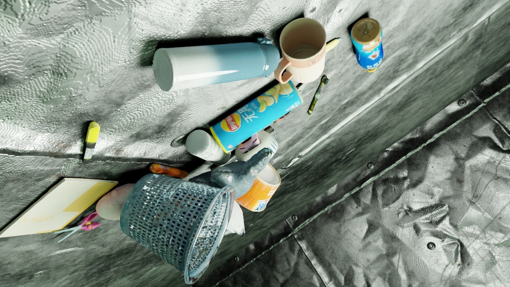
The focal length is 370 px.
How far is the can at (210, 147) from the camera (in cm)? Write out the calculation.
Edges: (187, 136), (228, 159)
Physical size across the line of sight ≈ 11.3 cm
Apparent size = √((228 - 187)² + (159 - 136)²) = 47 px
Depth = focal length · physical size / apparent size = 370 · 11.3 / 47 = 89.0 cm
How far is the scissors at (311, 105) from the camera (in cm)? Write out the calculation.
Edges: (274, 121), (326, 75)
Physical size across the line of sight ≈ 17.6 cm
Apparent size = √((326 - 274)² + (121 - 75)²) = 69 px
Depth = focal length · physical size / apparent size = 370 · 17.6 / 69 = 94.4 cm
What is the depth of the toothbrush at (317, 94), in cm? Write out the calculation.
Edges: (326, 75), (309, 114)
Physical size across the line of sight ≈ 11.8 cm
Apparent size = √((326 - 309)² + (114 - 75)²) = 43 px
Depth = focal length · physical size / apparent size = 370 · 11.8 / 43 = 101.5 cm
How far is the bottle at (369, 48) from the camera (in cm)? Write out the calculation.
Edges: (365, 17), (369, 72)
Physical size across the line of sight ≈ 13.0 cm
Apparent size = √((369 - 365)² + (72 - 17)²) = 55 px
Depth = focal length · physical size / apparent size = 370 · 13.0 / 55 = 87.5 cm
